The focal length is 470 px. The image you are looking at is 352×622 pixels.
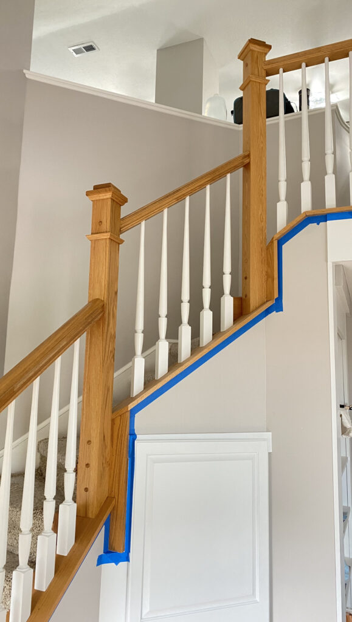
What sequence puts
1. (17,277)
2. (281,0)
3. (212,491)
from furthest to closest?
(281,0), (17,277), (212,491)

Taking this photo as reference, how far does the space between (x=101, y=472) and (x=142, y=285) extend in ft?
2.42

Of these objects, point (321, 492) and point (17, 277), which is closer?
point (321, 492)

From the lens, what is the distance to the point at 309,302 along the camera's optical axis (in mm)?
2131

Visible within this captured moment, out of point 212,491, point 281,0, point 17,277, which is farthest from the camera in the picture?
point 281,0

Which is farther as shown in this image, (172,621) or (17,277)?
(17,277)

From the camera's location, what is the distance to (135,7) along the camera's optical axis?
396 cm

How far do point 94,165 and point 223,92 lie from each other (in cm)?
255

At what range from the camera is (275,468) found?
208 centimetres

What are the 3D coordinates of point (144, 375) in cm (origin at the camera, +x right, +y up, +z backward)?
(-18, -38, -276)

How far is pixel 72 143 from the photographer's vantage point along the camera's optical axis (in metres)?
3.15

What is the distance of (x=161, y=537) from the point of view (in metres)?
1.84

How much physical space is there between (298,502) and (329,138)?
1624 mm

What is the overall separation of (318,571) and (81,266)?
215 cm

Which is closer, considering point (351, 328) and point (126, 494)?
point (126, 494)

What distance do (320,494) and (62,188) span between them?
235 centimetres

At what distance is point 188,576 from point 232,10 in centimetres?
419

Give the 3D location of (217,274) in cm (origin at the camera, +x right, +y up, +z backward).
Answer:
(30, 27, -343)

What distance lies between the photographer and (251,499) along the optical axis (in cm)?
202

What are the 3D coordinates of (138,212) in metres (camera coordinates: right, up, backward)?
(-0.15, 0.41, -1.95)

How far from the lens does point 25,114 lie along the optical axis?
10.1 feet

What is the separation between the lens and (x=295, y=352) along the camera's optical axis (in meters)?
2.12

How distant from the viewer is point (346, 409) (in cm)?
229
